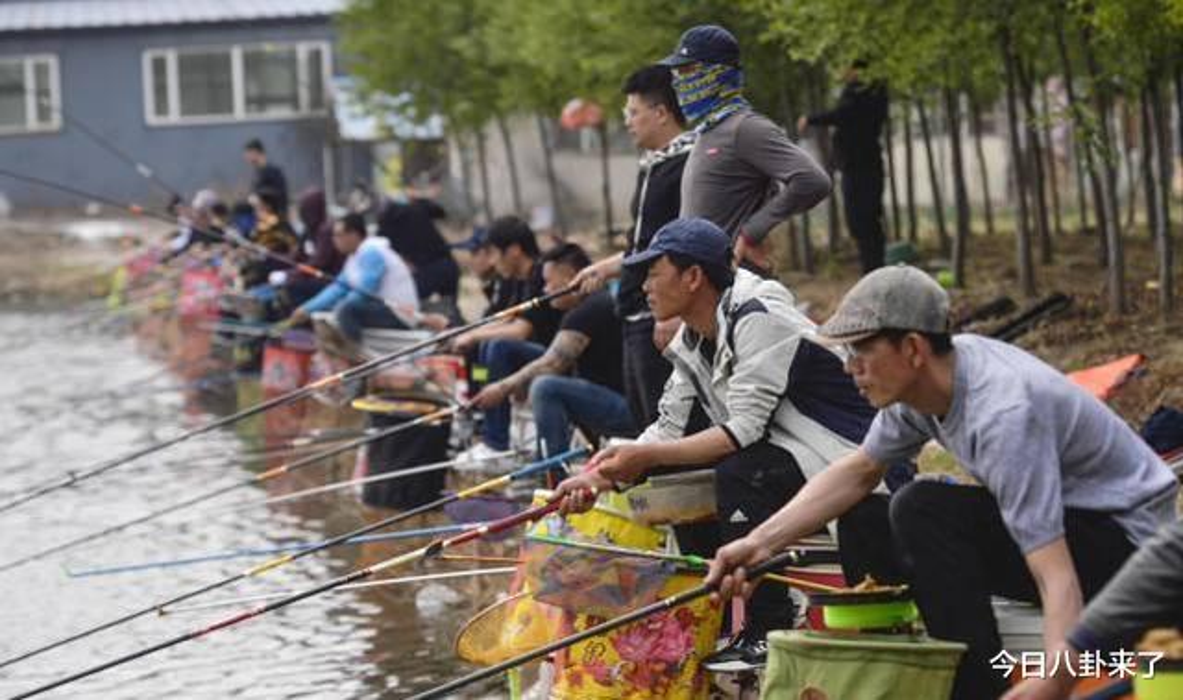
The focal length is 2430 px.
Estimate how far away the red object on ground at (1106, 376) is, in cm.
1026.6
